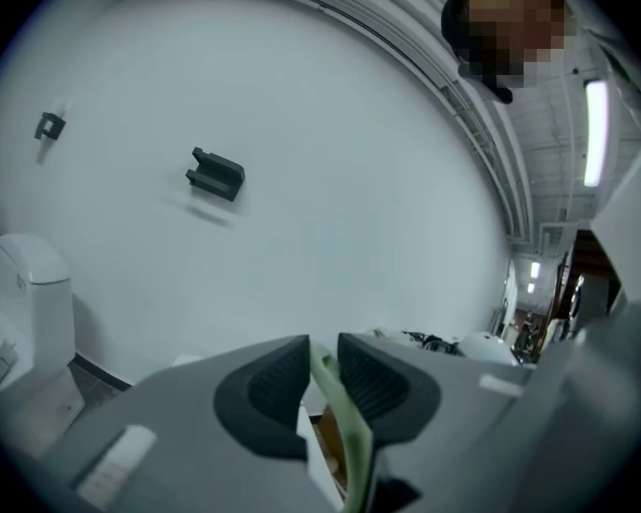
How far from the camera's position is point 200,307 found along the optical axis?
0.507 metres

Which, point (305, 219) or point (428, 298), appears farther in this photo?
point (428, 298)

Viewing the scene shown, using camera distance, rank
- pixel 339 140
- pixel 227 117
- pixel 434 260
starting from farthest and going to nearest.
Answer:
pixel 434 260 > pixel 339 140 > pixel 227 117

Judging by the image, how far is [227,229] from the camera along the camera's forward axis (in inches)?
20.68

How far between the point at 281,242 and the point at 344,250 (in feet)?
0.890

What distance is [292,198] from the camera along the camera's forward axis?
1.964 feet

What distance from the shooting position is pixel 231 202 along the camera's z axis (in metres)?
0.521

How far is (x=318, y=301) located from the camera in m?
0.677

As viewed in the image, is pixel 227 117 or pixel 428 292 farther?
pixel 428 292

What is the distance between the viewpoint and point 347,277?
0.718 m

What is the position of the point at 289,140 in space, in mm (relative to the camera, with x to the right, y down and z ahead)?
(-124, -465, 567)

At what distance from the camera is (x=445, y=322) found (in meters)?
1.138

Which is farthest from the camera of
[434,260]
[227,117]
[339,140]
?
[434,260]

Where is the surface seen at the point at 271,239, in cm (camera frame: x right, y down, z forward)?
(-18.2, -6.2, 58.5)

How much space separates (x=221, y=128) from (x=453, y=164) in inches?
63.80

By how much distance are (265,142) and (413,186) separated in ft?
2.677

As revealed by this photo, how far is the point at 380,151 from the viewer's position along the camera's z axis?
0.735m

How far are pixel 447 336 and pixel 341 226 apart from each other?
1465 mm

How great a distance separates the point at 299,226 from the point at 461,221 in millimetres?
1360

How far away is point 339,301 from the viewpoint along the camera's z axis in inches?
28.16

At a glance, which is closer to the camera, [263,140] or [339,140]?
[263,140]

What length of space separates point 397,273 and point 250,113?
40.03 inches

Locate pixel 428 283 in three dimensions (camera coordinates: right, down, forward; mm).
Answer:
(718, 178, 965)
